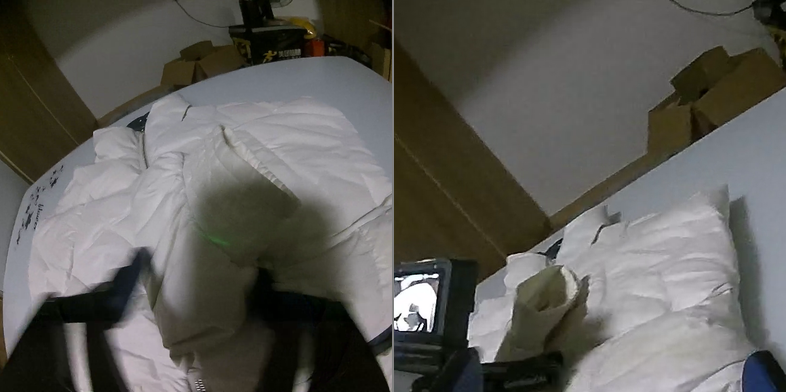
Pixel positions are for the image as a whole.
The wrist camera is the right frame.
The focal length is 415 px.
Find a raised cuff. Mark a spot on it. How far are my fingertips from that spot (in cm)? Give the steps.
Where the fingertips would meet: at (611, 359), depth ≈ 12.9 cm
Raised cuff: at (542, 306), depth ≈ 38.0 cm
Forward = object depth − fingertip depth = 38.0 − 12.9 = 25.1 cm
Right of the fingertips ≈ -6.2 cm
Down from the fingertips ≈ 2.0 cm
Straight-line distance = √(forward² + right² + down²) = √(25.1² + (-6.2)² + 2.0²) = 25.9 cm
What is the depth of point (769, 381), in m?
0.096
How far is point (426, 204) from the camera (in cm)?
142.3
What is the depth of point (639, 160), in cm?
198.1
